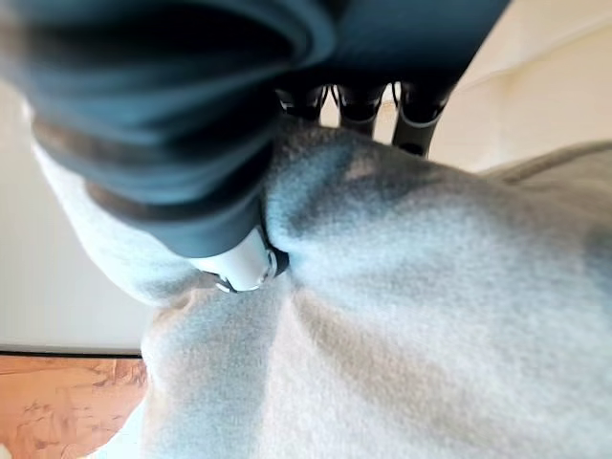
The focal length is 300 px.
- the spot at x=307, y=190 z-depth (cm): 8.4
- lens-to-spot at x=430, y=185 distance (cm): 8.0
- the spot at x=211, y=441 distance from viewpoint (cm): 10.8
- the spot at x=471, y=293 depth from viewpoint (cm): 8.2
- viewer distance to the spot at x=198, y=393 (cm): 11.0
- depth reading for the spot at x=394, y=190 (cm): 8.2
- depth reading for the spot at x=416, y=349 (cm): 8.9
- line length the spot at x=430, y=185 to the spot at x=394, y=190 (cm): 0.9
